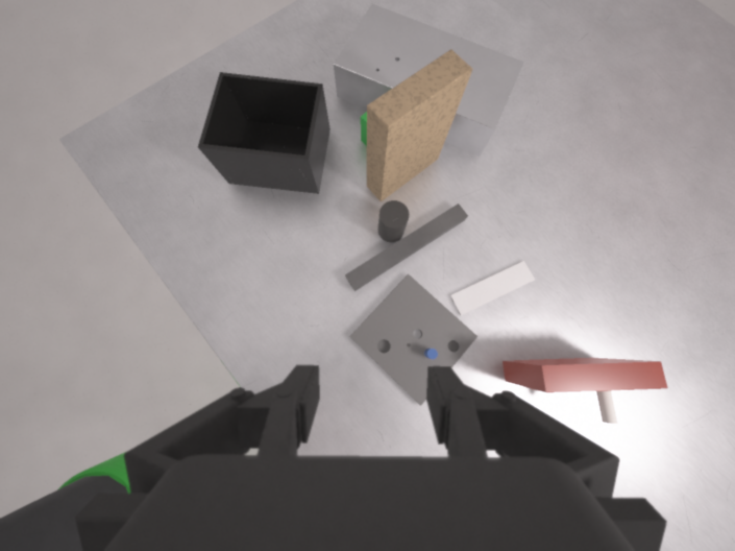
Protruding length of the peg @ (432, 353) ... 0.017 m
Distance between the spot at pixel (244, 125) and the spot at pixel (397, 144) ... 0.234 m
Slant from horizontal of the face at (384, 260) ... 0 deg
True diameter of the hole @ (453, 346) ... 0.013 m
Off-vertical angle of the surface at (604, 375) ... 90 deg
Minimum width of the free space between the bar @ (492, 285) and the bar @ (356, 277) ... 0.066 m
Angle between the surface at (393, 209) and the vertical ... 90 deg
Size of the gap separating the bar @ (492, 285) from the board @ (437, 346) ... 0.006 m
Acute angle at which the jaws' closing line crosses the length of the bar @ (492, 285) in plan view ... 25 deg
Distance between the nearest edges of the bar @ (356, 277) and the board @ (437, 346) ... 0.018 m
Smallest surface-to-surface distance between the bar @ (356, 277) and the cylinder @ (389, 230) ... 0.004 m
